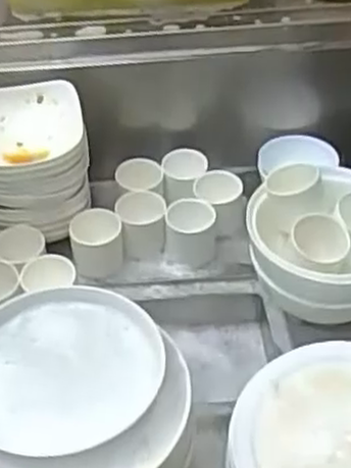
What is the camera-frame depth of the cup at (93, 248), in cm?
98.3
